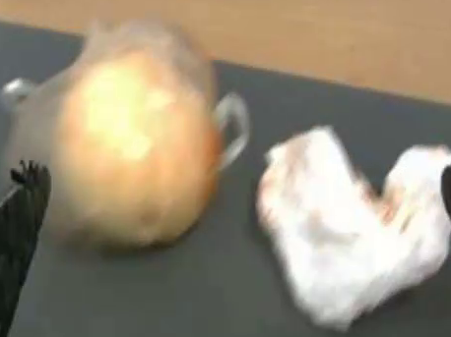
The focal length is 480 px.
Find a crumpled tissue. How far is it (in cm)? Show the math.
Location: (351, 232)
Opposite edges: (257, 215), (450, 248)
Apparent size = √((450 − 257)² + (248 − 215)²) = 196 px
True size ≈ 7.4 cm
Depth = focal length × true size ÷ apparent size = 480 × 7.4 ÷ 196 = 18.1 cm
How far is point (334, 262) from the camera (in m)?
0.18
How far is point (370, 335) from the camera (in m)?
0.18
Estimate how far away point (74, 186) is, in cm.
19.0
